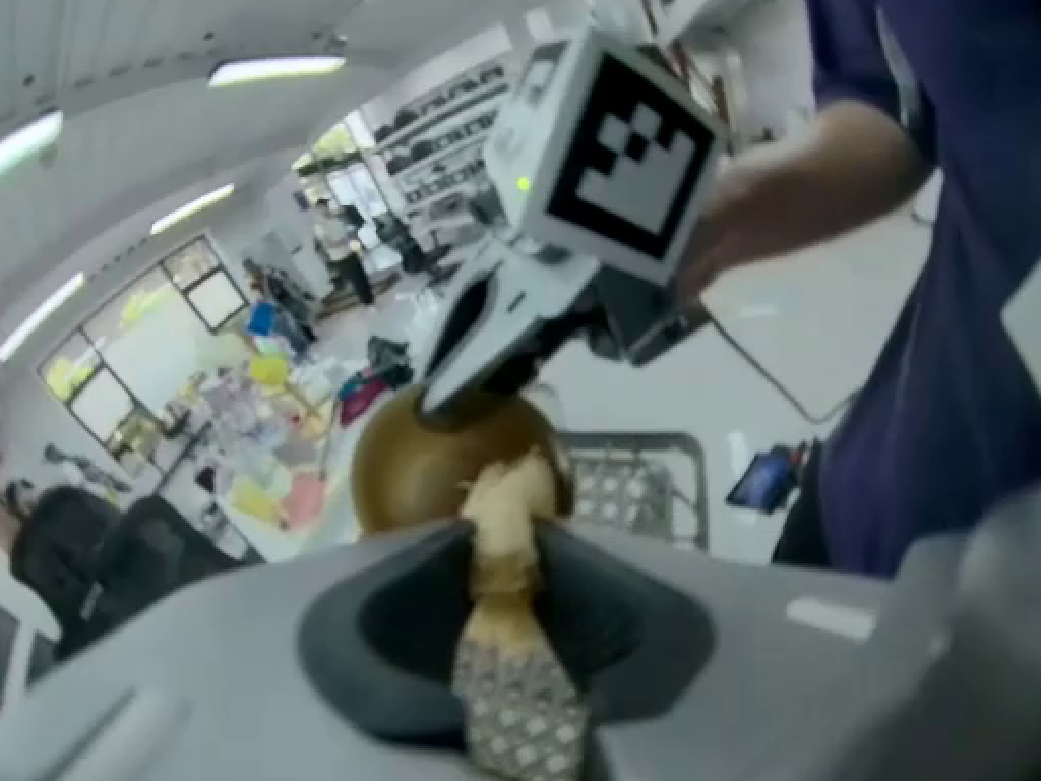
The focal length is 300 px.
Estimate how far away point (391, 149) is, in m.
3.093
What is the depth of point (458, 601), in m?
0.084
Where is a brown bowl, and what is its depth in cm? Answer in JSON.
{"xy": [415, 470], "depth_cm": 16.1}
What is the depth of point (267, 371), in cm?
56.7
